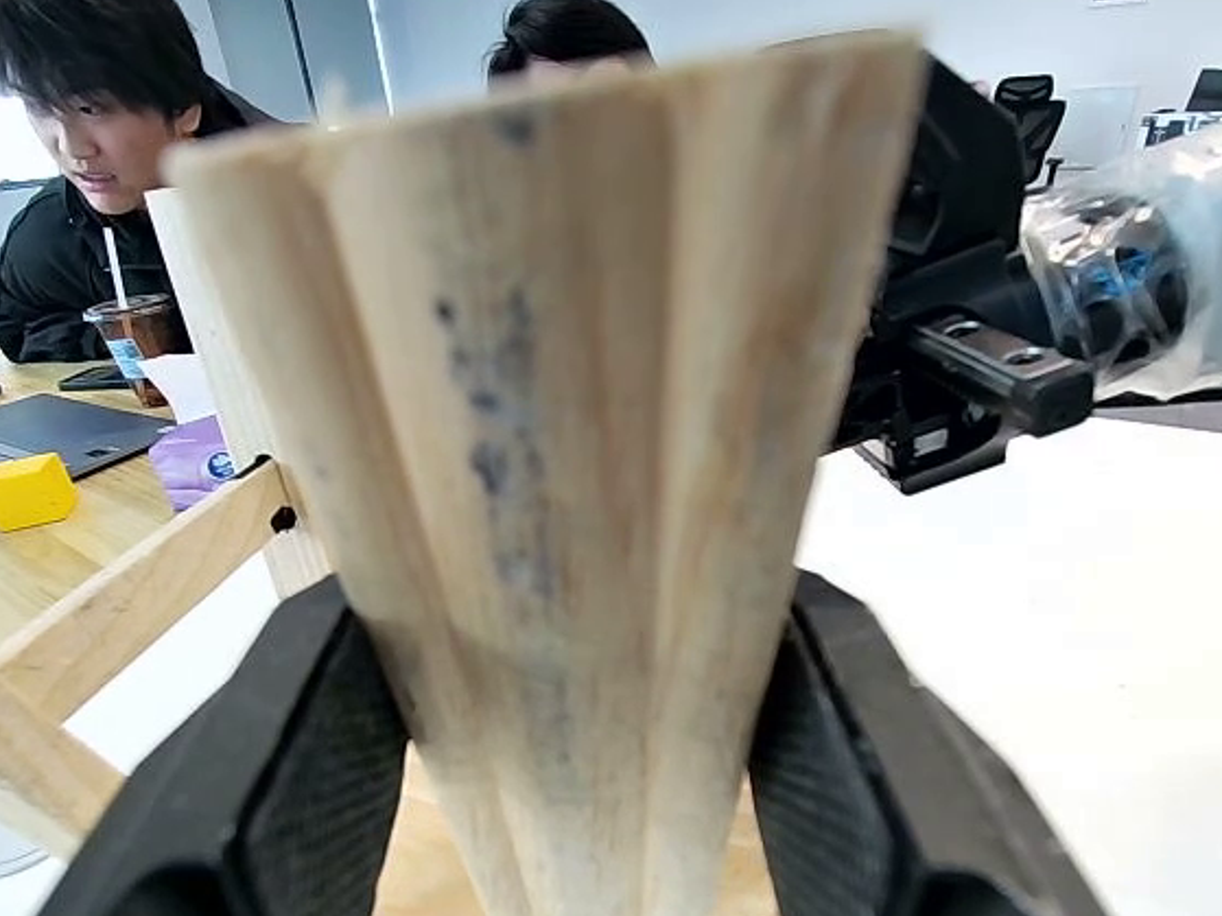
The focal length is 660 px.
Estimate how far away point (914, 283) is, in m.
0.161
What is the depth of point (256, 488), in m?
0.229
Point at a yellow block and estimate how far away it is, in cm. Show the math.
Location: (29, 490)
Edges: (20, 460), (34, 526)
Apparent span = sqrt((34 - 20)^2 + (526 - 460)^2) = 67 px
Physical span: about 5.1 cm
Depth = focal length * physical span / apparent span = 660 * 5.1 / 67 = 50.2 cm
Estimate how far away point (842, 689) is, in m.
0.061
